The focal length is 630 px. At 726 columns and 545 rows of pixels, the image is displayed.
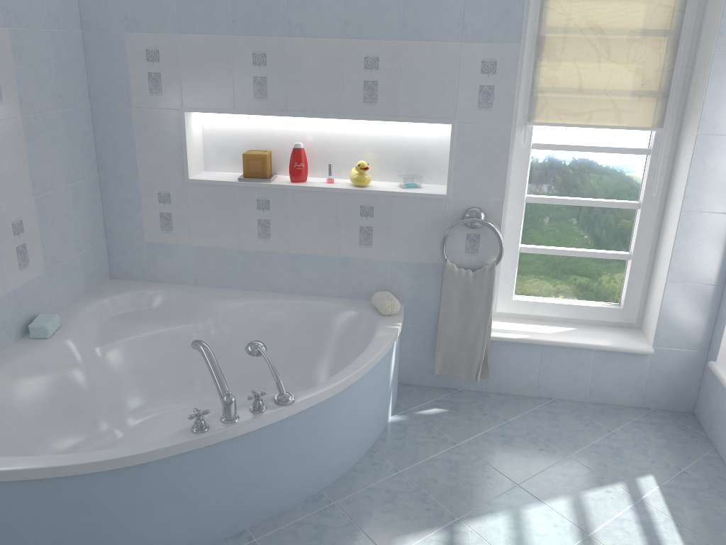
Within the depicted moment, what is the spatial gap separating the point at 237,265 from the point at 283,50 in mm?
1058

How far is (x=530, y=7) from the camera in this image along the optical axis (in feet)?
9.03

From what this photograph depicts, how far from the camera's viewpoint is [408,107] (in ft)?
9.15

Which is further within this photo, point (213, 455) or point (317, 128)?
point (317, 128)

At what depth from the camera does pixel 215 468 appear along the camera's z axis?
2104mm

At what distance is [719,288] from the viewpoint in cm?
285

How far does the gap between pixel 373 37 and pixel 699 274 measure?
1.80 metres

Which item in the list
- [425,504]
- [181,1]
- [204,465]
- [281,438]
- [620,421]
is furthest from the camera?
[620,421]

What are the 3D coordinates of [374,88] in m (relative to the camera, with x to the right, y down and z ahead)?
(0.05, -0.81, 2.78)

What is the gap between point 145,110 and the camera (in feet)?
9.75

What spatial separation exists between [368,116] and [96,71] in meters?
1.30

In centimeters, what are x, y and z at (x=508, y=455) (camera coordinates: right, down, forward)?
(63, 79, 271)

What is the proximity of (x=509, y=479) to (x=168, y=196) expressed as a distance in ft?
6.72

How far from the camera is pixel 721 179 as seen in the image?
269cm

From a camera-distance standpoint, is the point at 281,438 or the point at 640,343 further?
the point at 640,343

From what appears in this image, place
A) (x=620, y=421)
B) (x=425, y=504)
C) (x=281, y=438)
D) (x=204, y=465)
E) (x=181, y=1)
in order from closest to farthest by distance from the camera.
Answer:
(x=204, y=465)
(x=281, y=438)
(x=425, y=504)
(x=181, y=1)
(x=620, y=421)

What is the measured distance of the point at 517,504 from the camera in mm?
2427

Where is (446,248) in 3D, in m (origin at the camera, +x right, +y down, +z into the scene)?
(0.39, -0.12, 2.98)

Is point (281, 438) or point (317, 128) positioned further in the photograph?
point (317, 128)

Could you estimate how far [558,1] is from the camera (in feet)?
8.89

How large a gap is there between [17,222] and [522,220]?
225 cm

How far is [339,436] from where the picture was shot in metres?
2.48

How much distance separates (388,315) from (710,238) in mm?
1476
